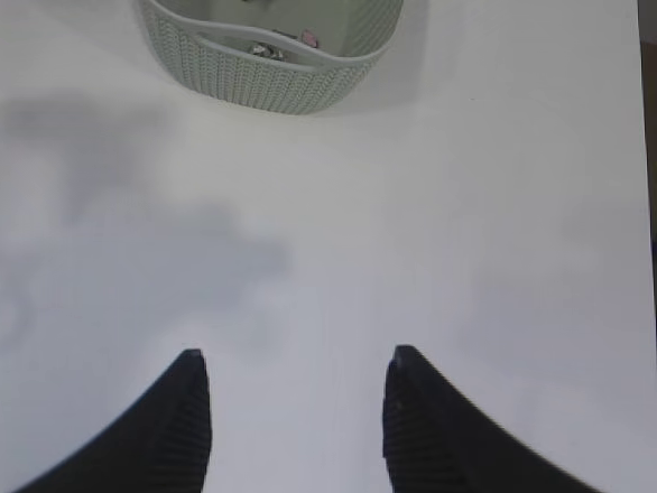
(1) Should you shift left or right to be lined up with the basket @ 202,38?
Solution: left
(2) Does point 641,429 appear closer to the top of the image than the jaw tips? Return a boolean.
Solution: False
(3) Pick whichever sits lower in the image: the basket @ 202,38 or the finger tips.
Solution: The finger tips
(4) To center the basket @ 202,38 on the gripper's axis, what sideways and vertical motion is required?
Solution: 45 mm to the left, 53 mm up
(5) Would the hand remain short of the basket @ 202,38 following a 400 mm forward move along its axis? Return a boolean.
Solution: False
